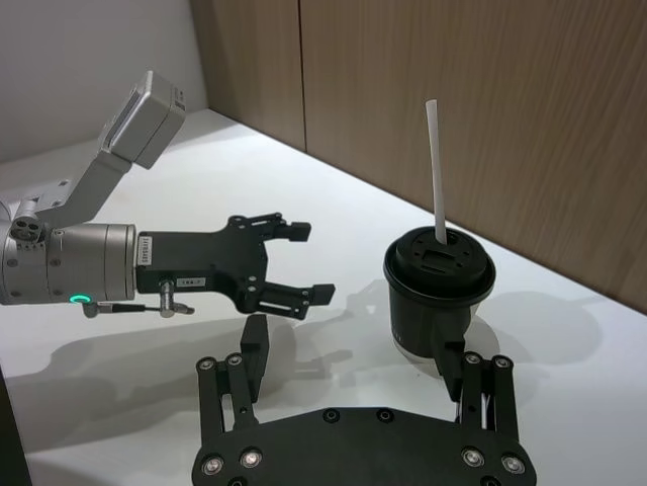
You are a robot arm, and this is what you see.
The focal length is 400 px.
Q1. Check: the cup near column 437, row 305 nearer than 26 inches to camera? True or false?
A1. true

Q2. Distance from camera to the surface at column 201, row 182: does it exceed 30 inches? True or false?
A2. false

Q3. distance from camera to the surface at column 236, row 143 (inches)? Tell me briefly.
A3. Roughly 30.9 inches from the viewpoint.

